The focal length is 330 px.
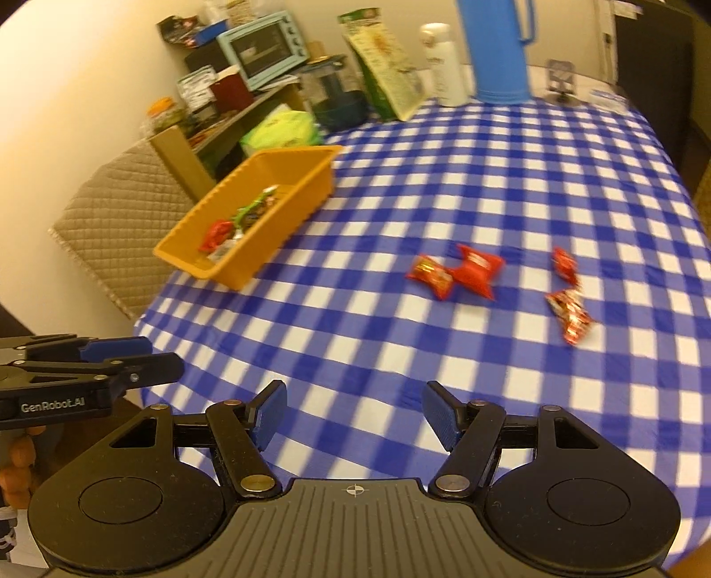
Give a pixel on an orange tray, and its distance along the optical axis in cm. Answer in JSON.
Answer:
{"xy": [307, 196], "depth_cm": 43.6}

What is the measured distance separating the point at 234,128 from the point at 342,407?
1.46 m

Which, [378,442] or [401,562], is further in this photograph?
[378,442]

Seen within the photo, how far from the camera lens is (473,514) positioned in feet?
0.16

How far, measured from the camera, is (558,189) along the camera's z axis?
1.139 feet

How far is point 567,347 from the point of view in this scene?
0.24 m

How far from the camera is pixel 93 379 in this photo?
4.56 inches

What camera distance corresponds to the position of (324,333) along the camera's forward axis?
329mm

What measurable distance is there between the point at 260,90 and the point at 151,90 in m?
0.47

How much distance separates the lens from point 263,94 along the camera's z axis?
3.445 ft

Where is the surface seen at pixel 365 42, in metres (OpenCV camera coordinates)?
(0.022, -0.525, 0.503)

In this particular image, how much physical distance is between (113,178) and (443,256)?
0.99 meters

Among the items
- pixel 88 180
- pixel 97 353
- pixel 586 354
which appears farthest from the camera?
pixel 88 180

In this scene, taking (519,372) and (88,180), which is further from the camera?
(88,180)

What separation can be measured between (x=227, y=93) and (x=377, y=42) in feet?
2.18

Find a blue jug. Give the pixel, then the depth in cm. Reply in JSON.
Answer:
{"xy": [500, 49], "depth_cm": 44.6}

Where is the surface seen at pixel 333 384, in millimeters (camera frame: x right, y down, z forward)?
(-18, 68, 292)

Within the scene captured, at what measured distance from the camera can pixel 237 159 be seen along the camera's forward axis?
1.23 metres

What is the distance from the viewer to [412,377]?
0.27 metres
